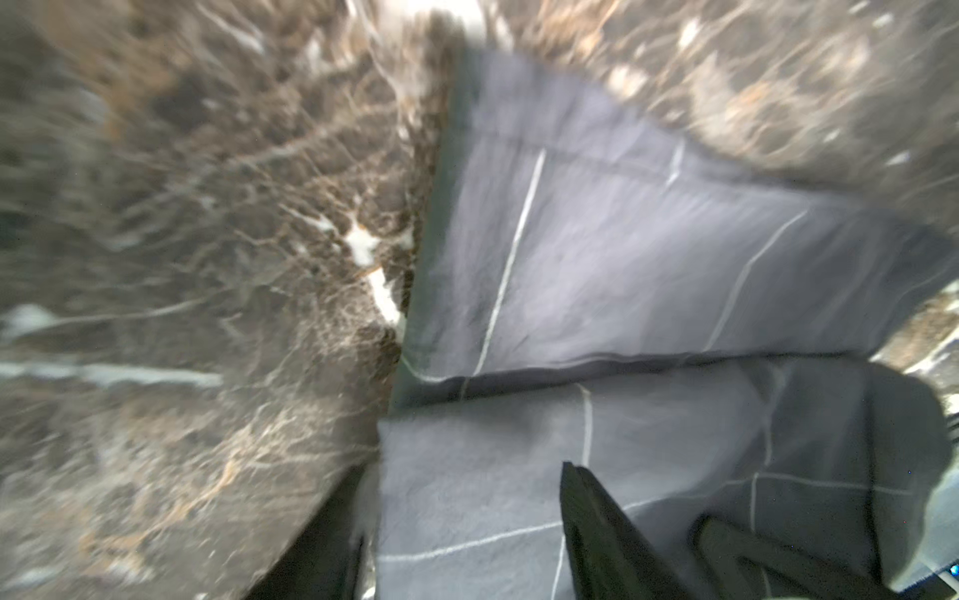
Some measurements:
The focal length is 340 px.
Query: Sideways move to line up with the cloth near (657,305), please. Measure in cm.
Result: Around 6.3 centimeters to the right.
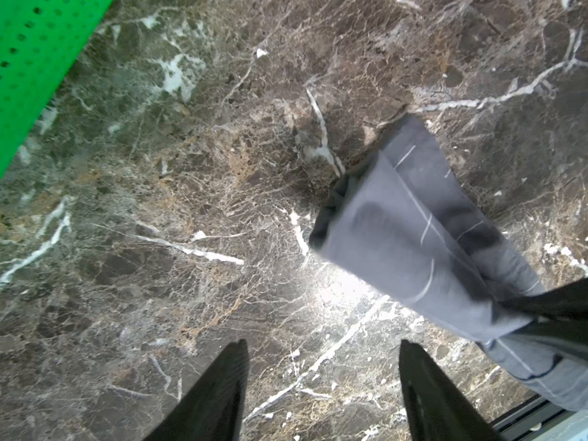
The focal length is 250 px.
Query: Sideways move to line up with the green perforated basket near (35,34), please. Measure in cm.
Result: Around 14.6 centimeters to the left.
